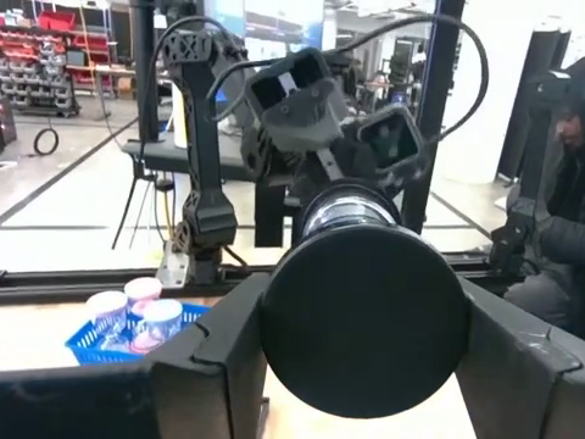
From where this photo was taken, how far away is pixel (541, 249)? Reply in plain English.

4.0 ft or so.

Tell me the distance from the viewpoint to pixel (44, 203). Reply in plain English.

Approximately 10.2 ft.

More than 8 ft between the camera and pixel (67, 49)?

Yes

